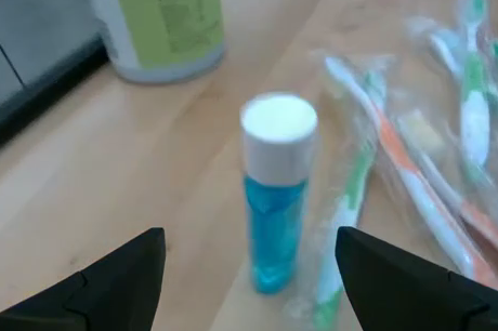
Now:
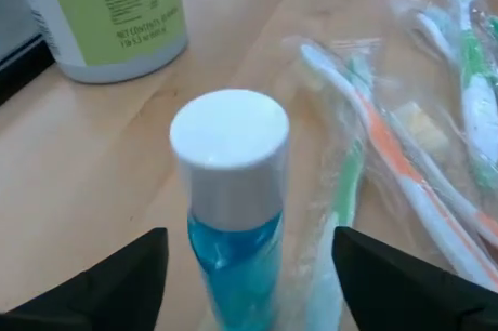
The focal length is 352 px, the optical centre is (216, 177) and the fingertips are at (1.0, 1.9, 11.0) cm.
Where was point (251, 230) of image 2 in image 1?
[287, 188]
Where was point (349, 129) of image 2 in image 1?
[362, 131]
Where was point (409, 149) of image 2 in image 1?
[411, 149]
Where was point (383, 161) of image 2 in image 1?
[388, 157]
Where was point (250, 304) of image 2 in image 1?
[281, 251]
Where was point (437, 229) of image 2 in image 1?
[427, 210]
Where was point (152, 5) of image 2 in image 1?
[199, 19]
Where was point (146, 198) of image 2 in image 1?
[190, 180]
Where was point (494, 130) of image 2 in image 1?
[484, 137]
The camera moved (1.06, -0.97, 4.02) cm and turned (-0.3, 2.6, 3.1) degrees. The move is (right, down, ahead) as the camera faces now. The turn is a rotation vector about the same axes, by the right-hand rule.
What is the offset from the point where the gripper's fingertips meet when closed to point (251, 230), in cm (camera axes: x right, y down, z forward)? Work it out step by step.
Match in image 1: (287, 188)
Lens distortion: small
With the camera's turn undone = (287, 188) rotated by (0.3, -2.6, -3.1) degrees = (271, 183)
Disparity in y = 183 - 230 = -47 px
Pixels from centre = 183 - 177 = 6 px
Depth = (focal length × move down - pixels from centre × move ahead) / disparity = (352 × (-0.97) - 6 × 4.02) / (-47) = (-341.44 - 24.12) / (-47) = -365.56 / (-47) = 7.8 cm
Right of the camera = (x - centre x) × depth / focal length = (251 - 216) × 7.8 / 352 = 0.8 cm
Down from the camera = (y - centre y) × depth / focal length = (230 - 177) × 7.8 / 352 = 1.2 cm
From the fingertips = (right, down, depth) - fingertips = (0.8, 1.2, 7.8) - (1.0, 1.9, 11.0) = (-0.2, -0.7, -3.2) cm
Between the fingers? maybe
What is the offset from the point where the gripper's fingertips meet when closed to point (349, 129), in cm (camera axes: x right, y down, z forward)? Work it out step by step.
Match in image 1: (362, 131)
Lens distortion: small
With the camera's turn undone = (362, 131) rotated by (0.3, -2.6, -3.1) degrees = (341, 123)
Disparity in x = 341 - 349 = -8 px, too small to triangulate
Depth ≈ 17.8 cm
Right of the camera = (x - centre x) × depth / focal length = (349 - 216) × 17.8 / 352 = 6.7 cm
Down from the camera = (y - centre y) × depth / focal length = (129 - 177) × 17.8 / 352 = -2.4 cm
From the fingertips = (right, down, depth) - fingertips = (6.7, -2.4, 17.8) - (1.0, 1.9, 11.0) = (5.7, -4.3, 6.8) cm
Between the fingers? no
